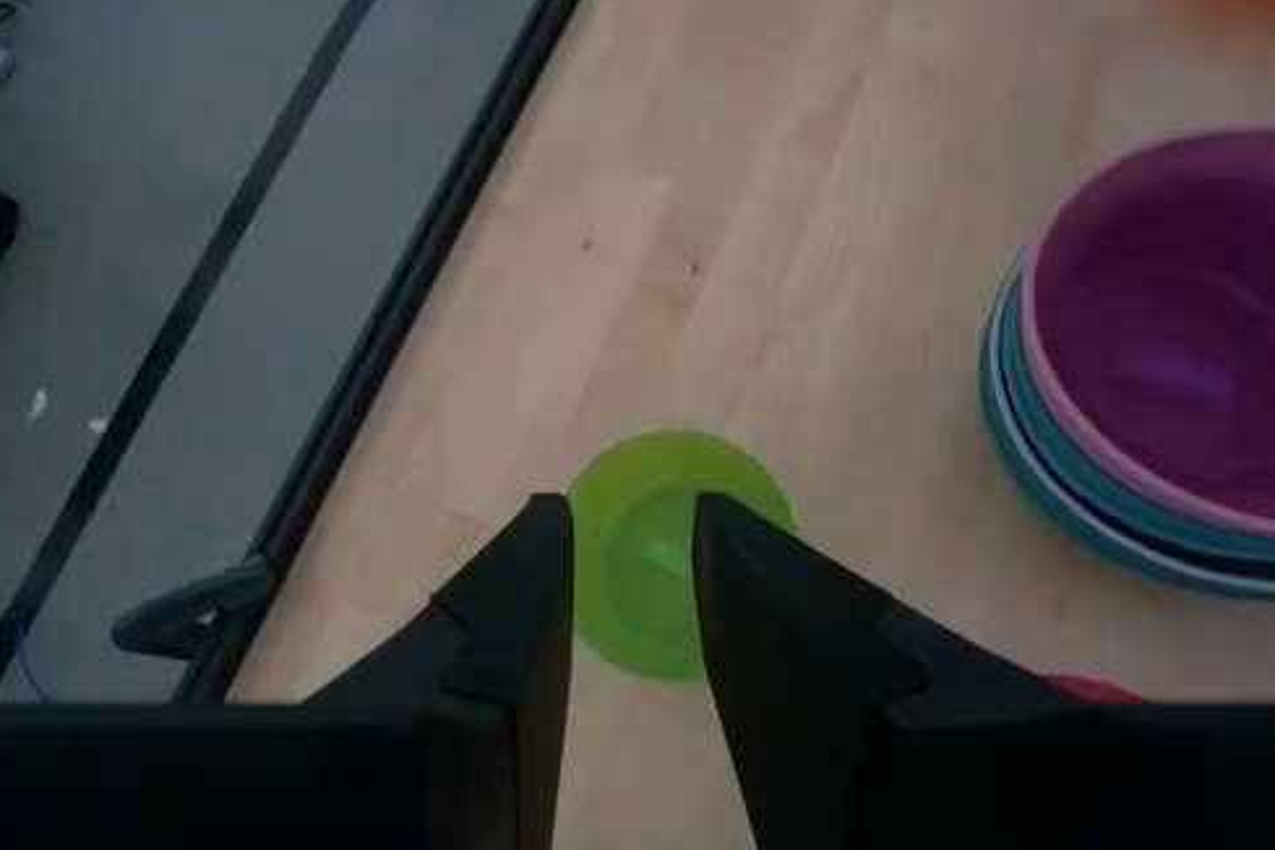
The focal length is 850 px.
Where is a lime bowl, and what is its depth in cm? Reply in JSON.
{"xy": [668, 551], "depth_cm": 44.3}
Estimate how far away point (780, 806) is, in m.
0.078
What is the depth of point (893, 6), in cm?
53.3
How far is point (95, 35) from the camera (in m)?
2.022
